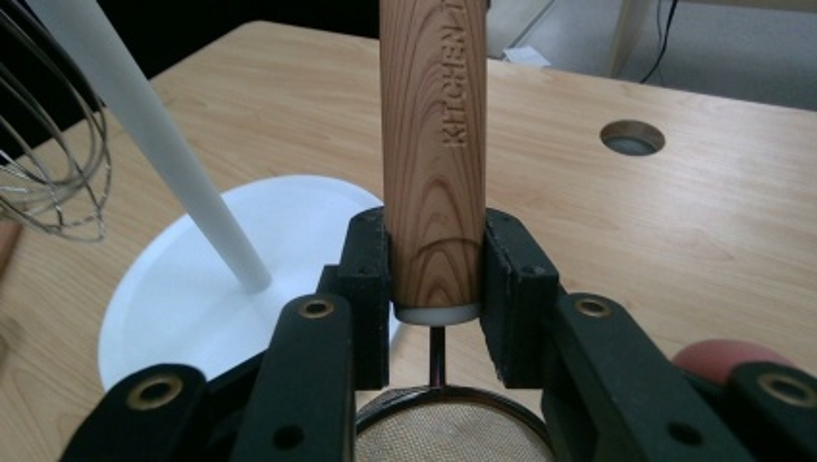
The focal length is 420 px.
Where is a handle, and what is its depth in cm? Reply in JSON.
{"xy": [432, 29], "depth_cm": 8.5}
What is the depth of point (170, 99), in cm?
49.2
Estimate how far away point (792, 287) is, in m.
0.244
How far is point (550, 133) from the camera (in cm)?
36.4
